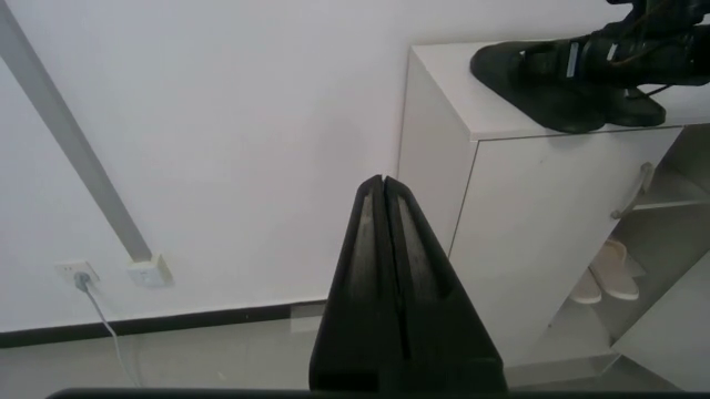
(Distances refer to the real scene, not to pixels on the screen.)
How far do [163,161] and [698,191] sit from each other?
869 millimetres

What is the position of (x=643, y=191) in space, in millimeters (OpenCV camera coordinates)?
(333, -13, 409)

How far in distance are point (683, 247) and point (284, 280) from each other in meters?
0.757

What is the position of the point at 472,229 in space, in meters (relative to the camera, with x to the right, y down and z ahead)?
(0.137, 0.032, 0.418)

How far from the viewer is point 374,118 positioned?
23.56 inches

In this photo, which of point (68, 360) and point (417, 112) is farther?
point (68, 360)

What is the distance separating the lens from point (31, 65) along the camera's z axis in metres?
0.483

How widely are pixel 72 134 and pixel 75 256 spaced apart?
0.292 metres

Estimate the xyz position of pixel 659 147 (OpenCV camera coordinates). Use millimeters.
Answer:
(329, -58, 383)

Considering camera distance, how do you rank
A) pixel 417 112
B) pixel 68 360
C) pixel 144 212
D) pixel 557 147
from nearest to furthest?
pixel 557 147 < pixel 417 112 < pixel 144 212 < pixel 68 360

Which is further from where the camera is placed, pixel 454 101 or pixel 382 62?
pixel 382 62

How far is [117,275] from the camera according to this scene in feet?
2.474

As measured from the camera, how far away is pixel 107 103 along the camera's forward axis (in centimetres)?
53.2

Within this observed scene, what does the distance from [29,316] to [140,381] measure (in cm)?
28.8

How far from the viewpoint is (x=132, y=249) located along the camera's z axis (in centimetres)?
69.6

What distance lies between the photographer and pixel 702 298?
1.937ft

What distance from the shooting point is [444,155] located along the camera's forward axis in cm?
41.3

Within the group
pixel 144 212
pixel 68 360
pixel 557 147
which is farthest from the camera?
pixel 68 360

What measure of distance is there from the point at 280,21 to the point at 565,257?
0.510 m

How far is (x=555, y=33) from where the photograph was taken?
1.823 ft

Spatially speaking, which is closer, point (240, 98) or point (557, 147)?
point (557, 147)

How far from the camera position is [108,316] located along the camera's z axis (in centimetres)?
83.8

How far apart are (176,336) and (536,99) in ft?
3.025
